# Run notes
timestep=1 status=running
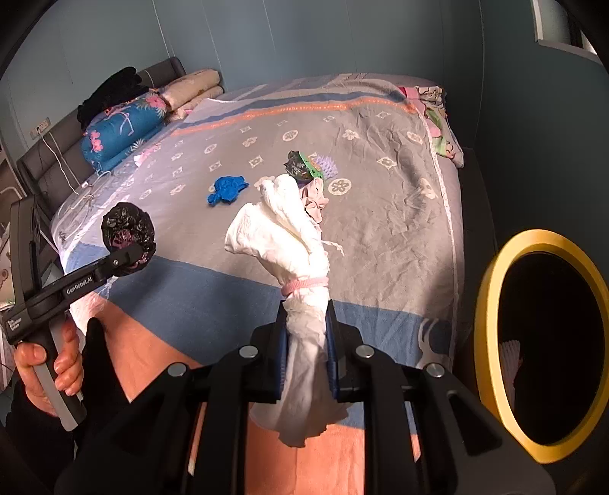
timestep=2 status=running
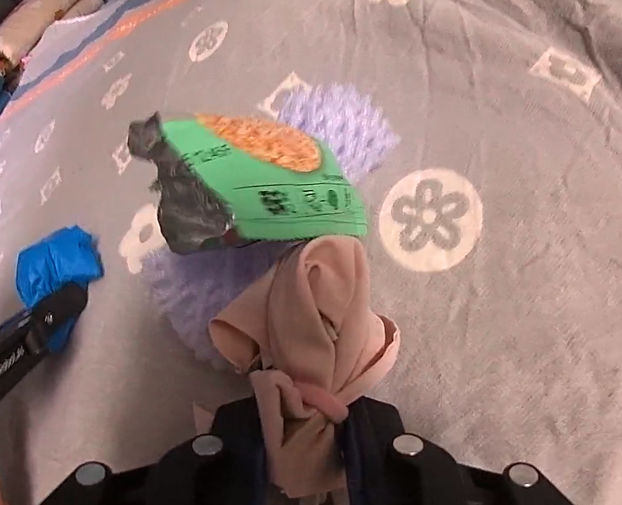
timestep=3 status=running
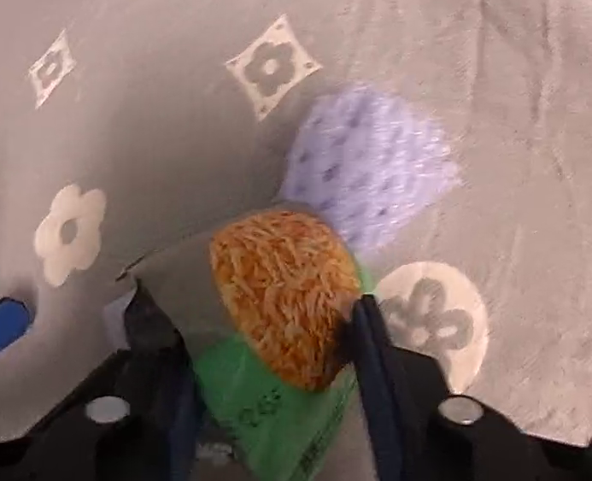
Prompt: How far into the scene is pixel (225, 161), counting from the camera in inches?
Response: 8.1

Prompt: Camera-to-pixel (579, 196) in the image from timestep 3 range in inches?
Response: 5.9

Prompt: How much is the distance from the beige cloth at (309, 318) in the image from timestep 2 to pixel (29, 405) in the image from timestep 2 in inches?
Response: 8.9

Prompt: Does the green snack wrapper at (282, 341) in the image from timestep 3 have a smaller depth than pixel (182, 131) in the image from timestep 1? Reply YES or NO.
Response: YES.

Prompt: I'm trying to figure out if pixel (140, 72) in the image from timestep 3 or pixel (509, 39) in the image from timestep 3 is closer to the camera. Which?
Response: pixel (509, 39) in the image from timestep 3

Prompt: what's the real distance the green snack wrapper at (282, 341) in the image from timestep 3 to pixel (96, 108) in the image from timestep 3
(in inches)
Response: 7.2

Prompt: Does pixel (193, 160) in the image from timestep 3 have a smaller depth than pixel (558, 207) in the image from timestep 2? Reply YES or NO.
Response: NO.

